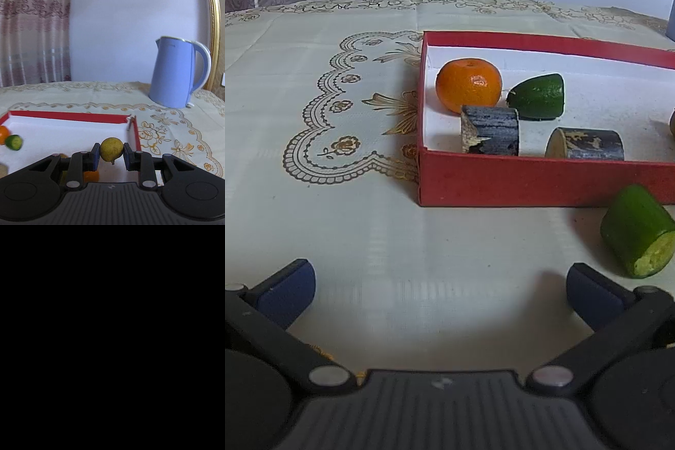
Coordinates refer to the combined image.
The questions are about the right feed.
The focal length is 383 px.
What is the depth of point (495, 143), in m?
0.191
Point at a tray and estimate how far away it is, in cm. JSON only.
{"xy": [606, 185], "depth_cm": 17.7}
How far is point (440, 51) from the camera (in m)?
0.316
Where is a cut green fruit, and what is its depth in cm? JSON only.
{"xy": [640, 231], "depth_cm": 14.6}
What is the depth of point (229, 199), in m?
0.187
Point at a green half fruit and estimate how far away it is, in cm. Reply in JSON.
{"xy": [539, 96], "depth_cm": 24.1}
